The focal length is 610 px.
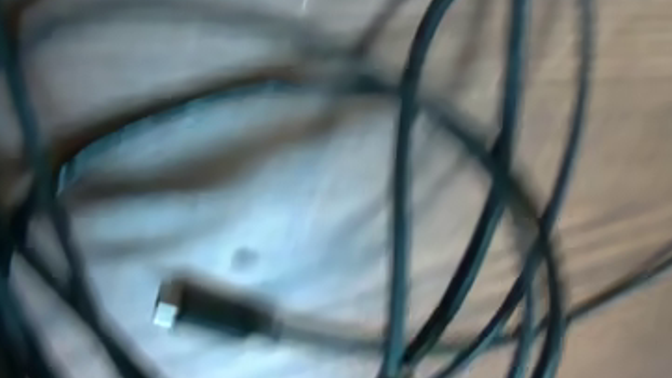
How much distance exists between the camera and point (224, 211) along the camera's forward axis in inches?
6.85

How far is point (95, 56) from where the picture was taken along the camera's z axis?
144 mm

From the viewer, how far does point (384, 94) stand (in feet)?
0.542

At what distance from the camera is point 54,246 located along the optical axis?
16.8 centimetres

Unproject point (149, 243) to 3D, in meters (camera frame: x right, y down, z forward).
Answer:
(-0.051, 0.015, 0.174)

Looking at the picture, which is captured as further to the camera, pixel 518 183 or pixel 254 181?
pixel 518 183

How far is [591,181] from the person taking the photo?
0.662ft

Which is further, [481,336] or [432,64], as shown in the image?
[481,336]

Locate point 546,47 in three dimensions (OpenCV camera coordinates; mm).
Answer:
(61, -41, 169)

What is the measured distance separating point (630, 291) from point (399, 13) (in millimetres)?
165

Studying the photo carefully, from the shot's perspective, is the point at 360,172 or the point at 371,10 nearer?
the point at 371,10

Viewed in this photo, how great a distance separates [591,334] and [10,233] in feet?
0.716

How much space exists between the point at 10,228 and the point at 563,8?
0.513 ft

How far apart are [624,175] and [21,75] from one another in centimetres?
18.3

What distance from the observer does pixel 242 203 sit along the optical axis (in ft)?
0.571

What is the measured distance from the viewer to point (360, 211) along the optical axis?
7.28 inches

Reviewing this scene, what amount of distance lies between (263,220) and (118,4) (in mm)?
69

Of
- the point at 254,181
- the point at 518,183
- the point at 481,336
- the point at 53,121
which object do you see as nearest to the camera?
the point at 53,121

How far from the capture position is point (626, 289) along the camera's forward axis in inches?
9.46

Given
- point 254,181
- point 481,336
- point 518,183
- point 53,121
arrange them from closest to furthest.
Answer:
1. point 53,121
2. point 254,181
3. point 518,183
4. point 481,336

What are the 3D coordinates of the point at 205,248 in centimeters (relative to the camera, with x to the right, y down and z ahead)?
(-3.7, 1.7, 17.9)

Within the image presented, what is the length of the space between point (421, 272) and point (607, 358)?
0.405 feet

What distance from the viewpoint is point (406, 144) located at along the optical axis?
6.92 inches
